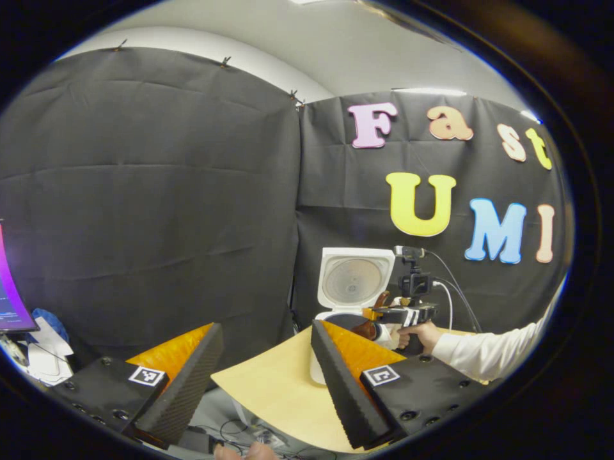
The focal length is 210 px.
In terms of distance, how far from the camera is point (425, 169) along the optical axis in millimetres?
869

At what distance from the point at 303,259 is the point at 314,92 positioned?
2.734 meters

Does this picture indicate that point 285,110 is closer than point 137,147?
No

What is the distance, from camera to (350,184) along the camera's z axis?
3.607 feet

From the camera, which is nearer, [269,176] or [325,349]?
[325,349]

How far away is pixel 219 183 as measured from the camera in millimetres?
799

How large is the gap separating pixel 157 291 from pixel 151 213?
33.8 cm

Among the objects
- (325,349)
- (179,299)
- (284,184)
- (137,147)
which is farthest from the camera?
(284,184)

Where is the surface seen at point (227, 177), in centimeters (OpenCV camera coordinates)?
(-34.5, -27.1, 82.9)

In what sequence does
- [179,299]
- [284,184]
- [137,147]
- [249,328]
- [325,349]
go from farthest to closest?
[284,184] → [249,328] → [179,299] → [137,147] → [325,349]

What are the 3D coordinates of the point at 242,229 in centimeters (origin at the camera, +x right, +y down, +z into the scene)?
(-30.0, -0.2, 91.3)

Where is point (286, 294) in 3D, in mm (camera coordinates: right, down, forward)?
(-116, 453, 1194)

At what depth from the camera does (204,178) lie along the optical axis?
0.735 metres

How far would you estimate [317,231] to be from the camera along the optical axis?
1188 mm

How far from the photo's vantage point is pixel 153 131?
518 millimetres

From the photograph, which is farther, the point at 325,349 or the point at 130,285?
the point at 130,285

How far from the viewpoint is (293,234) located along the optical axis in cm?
122.7

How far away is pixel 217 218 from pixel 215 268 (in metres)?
0.247

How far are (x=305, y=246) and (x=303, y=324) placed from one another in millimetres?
607

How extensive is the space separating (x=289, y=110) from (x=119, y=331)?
5.504ft

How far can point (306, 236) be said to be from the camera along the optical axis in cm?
122.5

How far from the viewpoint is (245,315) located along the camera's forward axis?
94.0 centimetres

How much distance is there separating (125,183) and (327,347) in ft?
2.492
